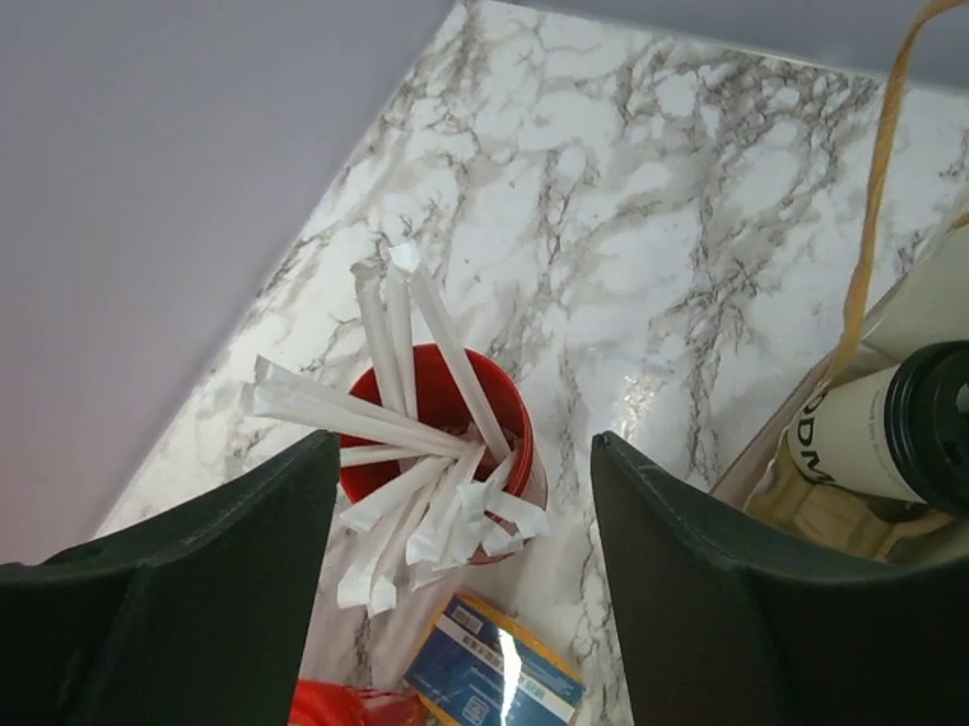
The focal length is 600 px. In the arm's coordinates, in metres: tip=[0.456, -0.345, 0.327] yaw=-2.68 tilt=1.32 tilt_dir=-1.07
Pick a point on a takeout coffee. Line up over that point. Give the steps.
Takeout coffee: at (886, 434)
Where the gripper would land: (509, 520)
Gap right in the image ≈ 0.183 m
Gap up in the image ≈ 0.051 m
Image right, in the arm's axes = (cos(yaw), sin(yaw)) = (cos(-2.68), sin(-2.68)) = (-0.895, -0.445)
Image up, in the arm's axes = (-sin(yaw), cos(yaw)) = (0.445, -0.895)
Move = gap right * image right + gap up * image up = 0.183 * (-0.895, -0.445) + 0.051 * (0.445, -0.895) = (-0.141, -0.127) m
Goal = tip + move = (0.456, -0.345) + (-0.141, -0.127) = (0.315, -0.472) m
Length of the move = sqrt((-0.141)^2 + (-0.127)^2) = 0.190 m
Lined up already (within 0.02 m)? 0.190 >= 0.02, so no
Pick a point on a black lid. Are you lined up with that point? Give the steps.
Black lid: at (927, 427)
Where the gripper would land: (509, 520)
Gap right in the image ≈ 0.194 m
Gap up in the image ≈ 0.050 m
Image right, in the arm's axes = (cos(yaw), sin(yaw)) = (cos(-2.68), sin(-2.68)) = (-0.895, -0.445)
Image up, in the arm's axes = (-sin(yaw), cos(yaw)) = (0.445, -0.895)
Move = gap right * image right + gap up * image up = 0.194 * (-0.895, -0.445) + 0.050 * (0.445, -0.895) = (-0.151, -0.131) m
Goal = tip + move = (0.456, -0.345) + (-0.151, -0.131) = (0.305, -0.476) m
Length of the move = sqrt((-0.151)^2 + (-0.131)^2) = 0.200 m
Lined up (within 0.02 m)? 0.200 >= 0.02, so no
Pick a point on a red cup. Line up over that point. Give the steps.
Red cup: at (442, 409)
Where the gripper would land: (509, 520)
Gap right in the image ≈ -0.056 m
Gap up in the image ≈ 0.096 m
Image right, in the arm's axes = (cos(yaw), sin(yaw)) = (cos(-2.68), sin(-2.68)) = (-0.895, -0.445)
Image up, in the arm's axes = (-sin(yaw), cos(yaw)) = (0.445, -0.895)
Move = gap right * image right + gap up * image up = -0.056 * (-0.895, -0.445) + 0.096 * (0.445, -0.895) = (0.093, -0.061) m
Goal = tip + move = (0.456, -0.345) + (0.093, -0.061) = (0.549, -0.406) m
Length of the move = sqrt(0.093^2 + (-0.061)^2) = 0.111 m
Lined up already (within 0.02 m)? 0.111 >= 0.02, so no
